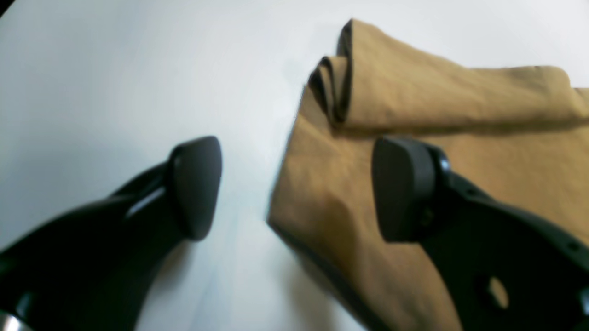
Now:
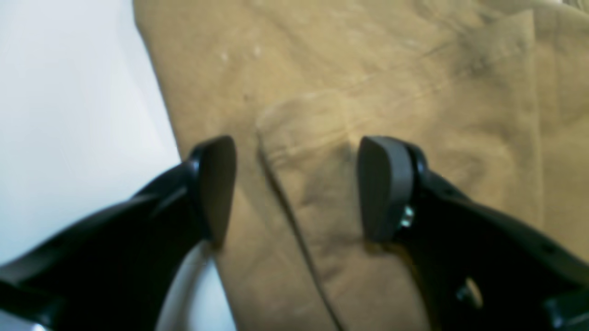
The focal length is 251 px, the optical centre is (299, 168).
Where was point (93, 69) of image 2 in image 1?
[425, 22]
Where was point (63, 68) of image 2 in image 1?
[406, 15]
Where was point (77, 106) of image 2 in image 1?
[416, 40]
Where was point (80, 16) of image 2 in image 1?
out of view
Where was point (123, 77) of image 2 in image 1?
[443, 34]
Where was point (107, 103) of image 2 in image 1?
[434, 45]
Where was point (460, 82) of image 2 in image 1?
out of view
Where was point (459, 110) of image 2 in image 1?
out of view
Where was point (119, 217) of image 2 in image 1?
on the gripper
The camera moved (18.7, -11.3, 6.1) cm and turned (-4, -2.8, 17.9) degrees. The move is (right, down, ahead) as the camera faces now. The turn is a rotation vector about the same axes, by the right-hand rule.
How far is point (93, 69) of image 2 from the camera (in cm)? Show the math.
Match in image 1: (425, 22)
Lens distortion: small
With the camera's turn undone = (425, 22) rotated by (4, 2.8, -17.9) degrees = (389, -43)
Disparity in x = 389 - 93 = 296 px
Pixels from centre = 389 - 299 = 90 px
Depth = (focal length * move right - pixels from centre * move ahead) / disparity = (251 * 18.7 - 90 * 6.1) / 296 = (4693.7 - 549) / 296 = 4144.7 / 296 = 14.0 cm
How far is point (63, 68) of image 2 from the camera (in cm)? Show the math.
Match in image 1: (406, 15)
Lens distortion: small
With the camera's turn undone = (406, 15) rotated by (4, 2.8, -17.9) degrees = (367, -43)
Disparity in x = 367 - 63 = 304 px
Pixels from centre = 367 - 299 = 68 px
Depth = (focal length * move right - pixels from centre * move ahead) / disparity = (251 * 18.7 - 68 * 6.1) / 304 = (4693.7 - 414.8) / 304 = 4278.9 / 304 = 14.1 cm
